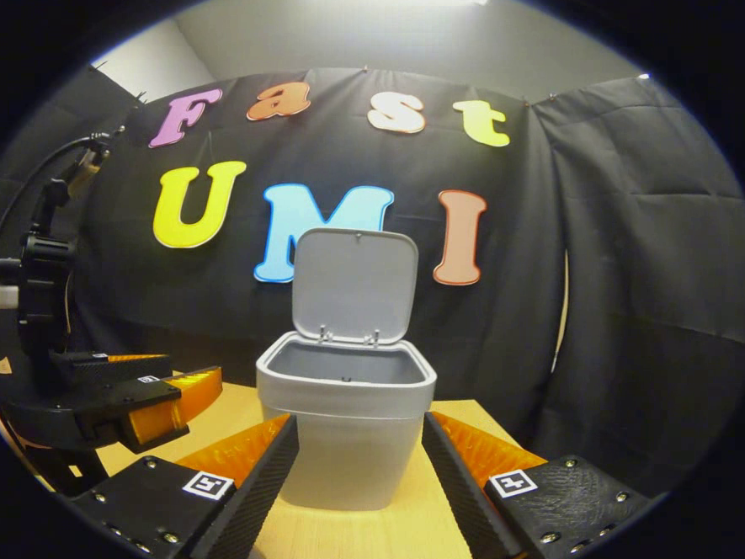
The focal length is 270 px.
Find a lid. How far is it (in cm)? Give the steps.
Position in the image: (355, 264)
Opposite edges: (293, 281), (414, 290)
Size in the image = √((414 − 293)² + (290 − 281)²) = 121 px
Real size ≈ 19.5 cm
Distance from the camera = focal length × real size ÷ size in the image = 270 × 19.5 ÷ 121 = 43.5 cm
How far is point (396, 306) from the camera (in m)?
0.436
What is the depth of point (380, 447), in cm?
24.1
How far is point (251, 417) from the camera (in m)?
0.506
